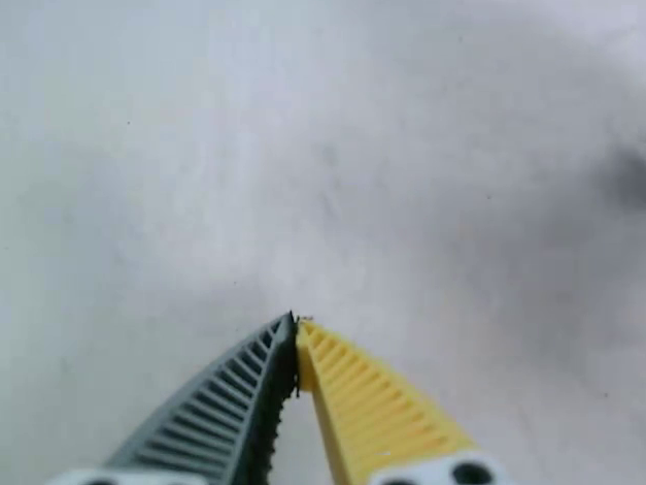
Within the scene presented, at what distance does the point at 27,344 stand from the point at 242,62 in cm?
14.4

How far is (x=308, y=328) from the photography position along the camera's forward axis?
129 millimetres

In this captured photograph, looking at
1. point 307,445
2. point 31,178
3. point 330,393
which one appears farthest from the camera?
point 31,178

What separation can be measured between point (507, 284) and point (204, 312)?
0.109 m

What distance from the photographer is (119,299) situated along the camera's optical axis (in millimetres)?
174

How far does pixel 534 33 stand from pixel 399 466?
0.196 m

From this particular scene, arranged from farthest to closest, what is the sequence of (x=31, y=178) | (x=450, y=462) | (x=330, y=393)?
(x=31, y=178), (x=330, y=393), (x=450, y=462)

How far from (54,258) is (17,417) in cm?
5.8

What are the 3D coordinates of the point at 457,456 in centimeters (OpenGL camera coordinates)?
(2.3, -3.6, -7.8)

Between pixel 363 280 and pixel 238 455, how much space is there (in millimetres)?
95

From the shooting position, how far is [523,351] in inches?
6.14

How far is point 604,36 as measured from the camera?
19.9 cm

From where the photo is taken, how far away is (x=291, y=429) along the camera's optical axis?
15.4 cm

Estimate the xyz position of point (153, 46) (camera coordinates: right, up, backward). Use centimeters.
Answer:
(-7.9, 9.1, -21.8)

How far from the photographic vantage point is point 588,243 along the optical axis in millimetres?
167

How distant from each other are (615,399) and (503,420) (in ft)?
0.120

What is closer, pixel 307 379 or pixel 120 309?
pixel 307 379

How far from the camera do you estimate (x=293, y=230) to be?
17.9cm

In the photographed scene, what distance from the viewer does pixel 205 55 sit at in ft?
0.701

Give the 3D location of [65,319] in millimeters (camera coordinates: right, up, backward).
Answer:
(-95, -28, -173)

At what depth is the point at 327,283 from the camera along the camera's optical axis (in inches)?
6.69

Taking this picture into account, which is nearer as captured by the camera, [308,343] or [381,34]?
[308,343]
